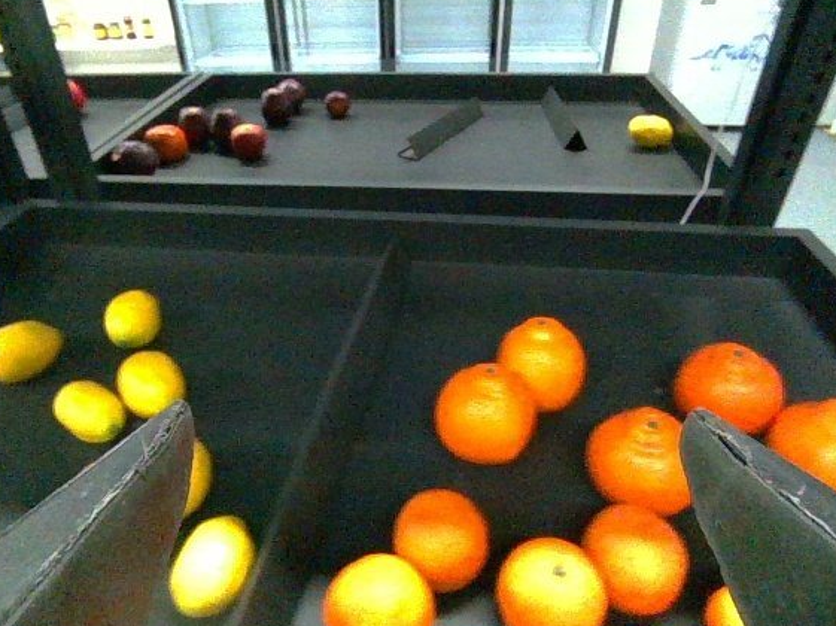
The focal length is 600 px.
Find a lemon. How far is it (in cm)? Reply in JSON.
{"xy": [21, 349], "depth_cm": 70.9}
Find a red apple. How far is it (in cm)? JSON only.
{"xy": [249, 137], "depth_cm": 125.6}
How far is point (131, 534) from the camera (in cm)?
7.8
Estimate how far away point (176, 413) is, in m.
0.093
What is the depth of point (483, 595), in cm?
47.6
